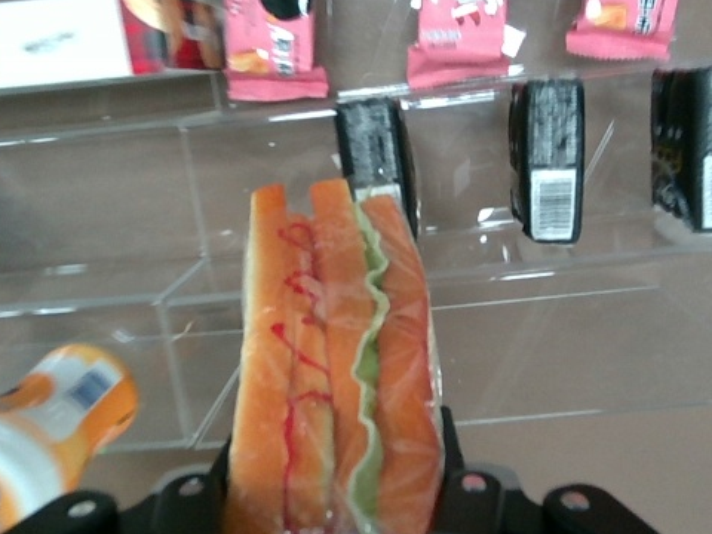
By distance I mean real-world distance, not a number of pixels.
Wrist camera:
### The point at 272,509 and the point at 677,261: distance? A rough figure will do.
Close to 37 centimetres.

### The point at 540,43 is how far from the camera? A rough figure will do.
36 centimetres or so.

### what's the real distance the point at 662,89 to the point at 540,43
A rough figure will do.
About 12 centimetres, straight-line.

### Can you tell me whether the point at 677,261 or the point at 300,413 is closer to the camera?
That's the point at 300,413.

### Please tell me the depth of the point at 272,509 as seen from the camera. A rough figure will do.
The depth is 12 centimetres.

### The point at 245,128 — depth? A rough figure will do.
39 centimetres from the camera.

